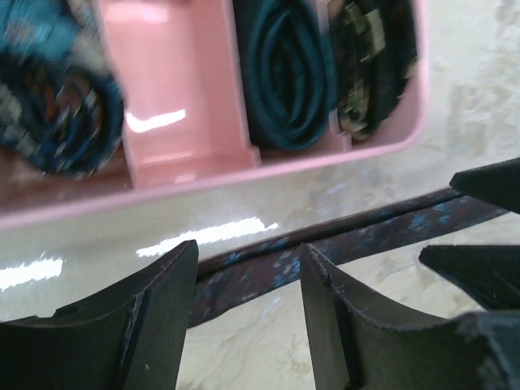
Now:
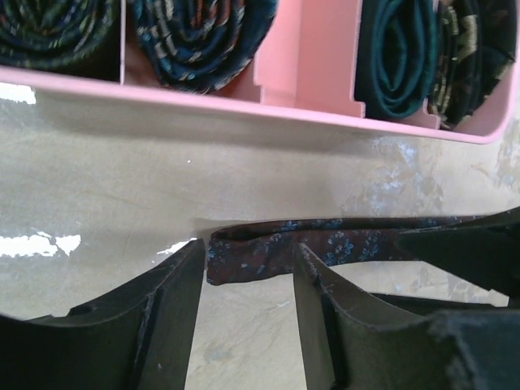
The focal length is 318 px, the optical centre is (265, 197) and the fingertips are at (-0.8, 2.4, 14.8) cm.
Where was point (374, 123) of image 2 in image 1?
[272, 170]
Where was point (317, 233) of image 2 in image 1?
[261, 260]
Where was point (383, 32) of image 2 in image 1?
[268, 63]
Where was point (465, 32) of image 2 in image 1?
[369, 30]
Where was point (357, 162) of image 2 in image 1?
[290, 178]
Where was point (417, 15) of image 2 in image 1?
[302, 35]
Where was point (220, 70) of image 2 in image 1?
[98, 151]
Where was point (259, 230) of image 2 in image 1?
[200, 272]
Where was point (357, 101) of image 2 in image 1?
[251, 147]
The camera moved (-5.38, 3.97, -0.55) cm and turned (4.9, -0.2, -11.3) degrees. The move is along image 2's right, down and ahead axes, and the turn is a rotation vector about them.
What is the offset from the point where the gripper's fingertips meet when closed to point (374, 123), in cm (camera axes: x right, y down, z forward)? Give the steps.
Same point in image 1: (272, 170)
Lens distortion: small
Corrected for the turn = (272, 170) rotated by (-4.9, 0.2, 11.3) degrees = (276, 199)
Disparity in x = 276 − 374 = -98 px
Pixels from centre = 276 − 265 = 11 px
Depth = (focal length × move right − pixels from centre × move ahead) ÷ disparity = (318 × (-5.38) − 11 × (-0.55)) ÷ (-98) = (-1710.84 − (-6.05)) ÷ (-98) = -1704.79 ÷ (-98) = 17.4 cm
Right of the camera = (x − centre x) × depth ÷ focal length = (374 − 265) × 17.4 ÷ 318 = 6.0 cm
Down from the camera = (y − centre y) × depth ÷ focal length = (123 − 197) × 17.4 ÷ 318 = -4.0 cm
Offset = (right, down, depth) − fingertips = (6.0, -4.0, 17.4) − (-0.8, 2.4, 14.8) = (6.8, -6.4, 2.6) cm
Would closing now pinch that exact spot? no
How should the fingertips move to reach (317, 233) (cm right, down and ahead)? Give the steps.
Same point in image 1: (261, 260)
Lens distortion: small
Corrected for the turn = (261, 260) rotated by (-4.9, 0.2, 11.3) degrees = (247, 287)
Disparity in x = 247 − 317 = -70 px
Pixels from centre = 247 − 265 = -18 px
Depth = (focal length × move right − pixels from centre × move ahead) ÷ disparity = (318 × (-5.38) − (-18) × (-0.55)) ÷ (-70) = (-1710.84 − 9.9) ÷ (-70) = -1720.74 ÷ (-70) = 24.6 cm
Right of the camera = (x − centre x) × depth ÷ focal length = (317 − 265) × 24.6 ÷ 318 = 4.0 cm
Down from the camera = (y − centre y) × depth ÷ focal length = (233 − 197) × 24.6 ÷ 318 = 2.8 cm
Offset = (right, down, depth) − fingertips = (4.0, 2.8, 24.6) − (-0.8, 2.4, 14.8) = (4.8, 0.4, 9.8) cm
Would closing now pinch that exact spot? no
